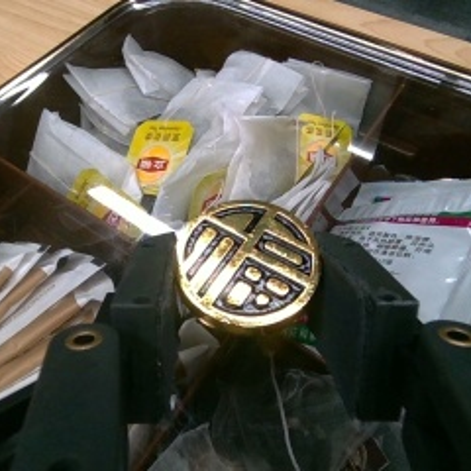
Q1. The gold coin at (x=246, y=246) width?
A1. About 2.9 centimetres.

